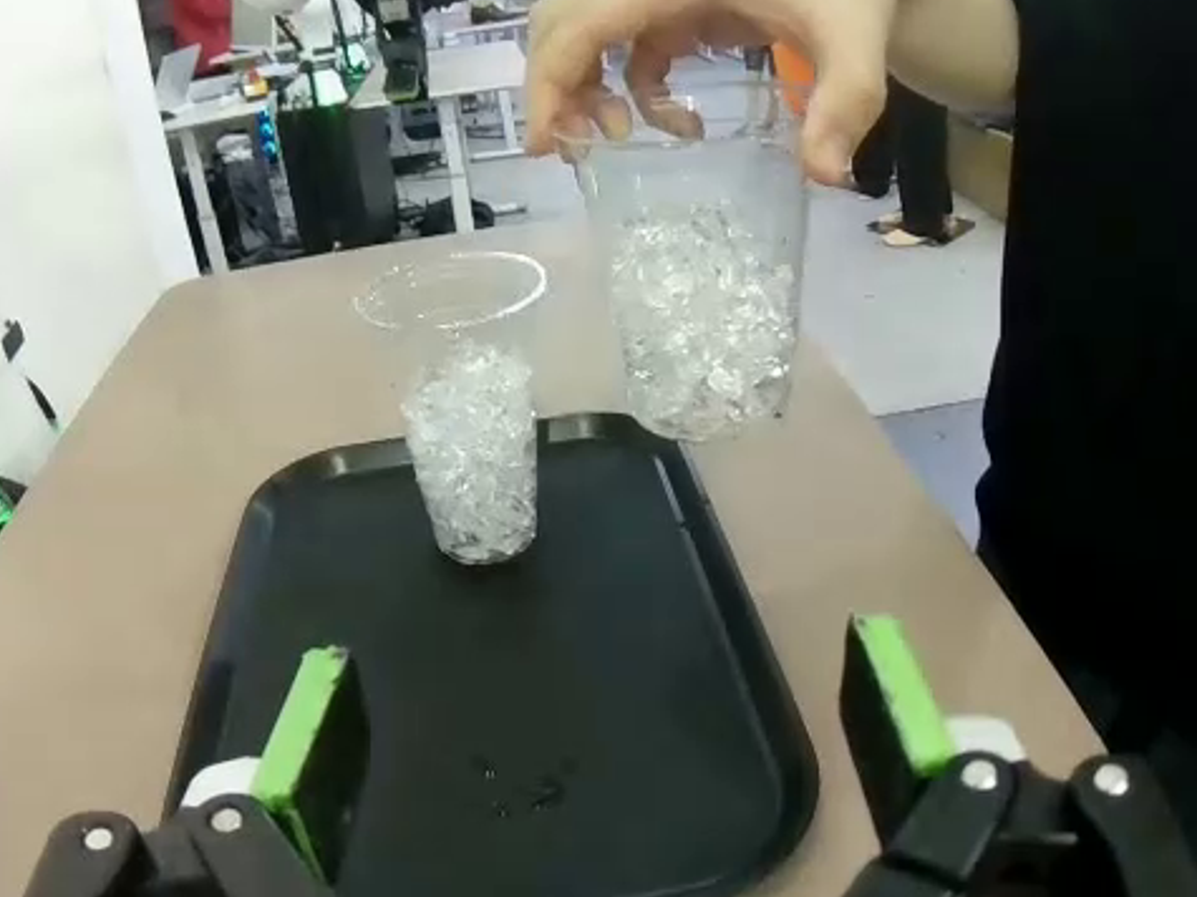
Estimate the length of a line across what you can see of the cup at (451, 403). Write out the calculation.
Real size ≈ 15.4 cm
Endpoints: (451, 253), (451, 555)
Apparent size = 555 - 253 = 302 px
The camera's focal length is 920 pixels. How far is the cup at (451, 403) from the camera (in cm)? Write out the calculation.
Distance = focal length × real size / apparent size = 920 × 15.4 / 302 = 46.9 cm
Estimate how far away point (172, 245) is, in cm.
195.2
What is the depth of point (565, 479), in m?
0.520
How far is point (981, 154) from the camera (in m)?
3.419
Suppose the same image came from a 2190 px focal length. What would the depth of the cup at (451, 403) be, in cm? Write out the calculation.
Distance = focal length × real size / apparent size = 2190 × 15.4 / 302 = 111.7 cm
